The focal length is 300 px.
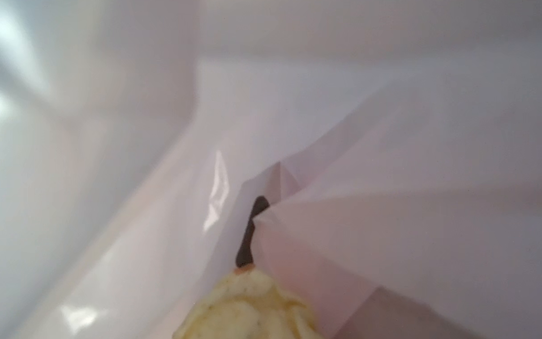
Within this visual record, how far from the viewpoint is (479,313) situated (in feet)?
0.29

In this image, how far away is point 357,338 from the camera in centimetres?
10.3

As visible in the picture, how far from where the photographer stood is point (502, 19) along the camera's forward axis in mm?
109

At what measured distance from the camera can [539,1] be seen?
10.5 centimetres

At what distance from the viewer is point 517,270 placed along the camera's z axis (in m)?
0.09

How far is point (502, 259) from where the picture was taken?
91mm

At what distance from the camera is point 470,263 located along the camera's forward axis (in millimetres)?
94

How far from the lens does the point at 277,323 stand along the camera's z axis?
0.251 ft
